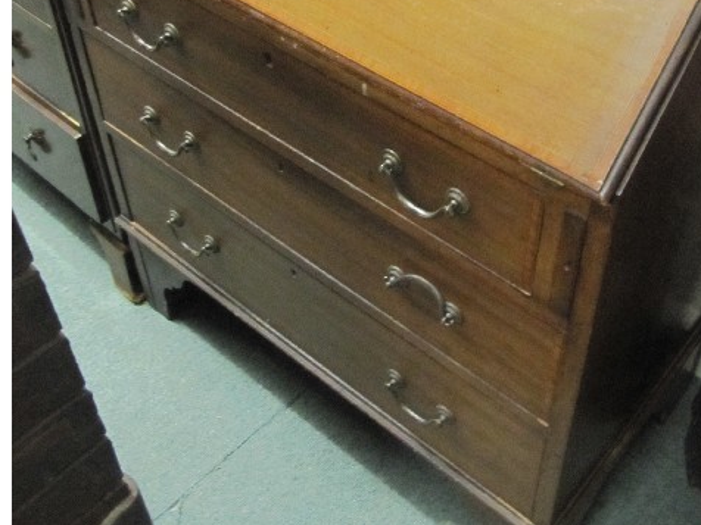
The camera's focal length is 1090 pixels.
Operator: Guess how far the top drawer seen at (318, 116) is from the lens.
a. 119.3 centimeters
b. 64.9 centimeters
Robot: a. 119.3 centimeters
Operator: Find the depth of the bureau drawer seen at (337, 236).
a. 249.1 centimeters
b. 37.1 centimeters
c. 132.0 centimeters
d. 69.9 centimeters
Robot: c. 132.0 centimeters
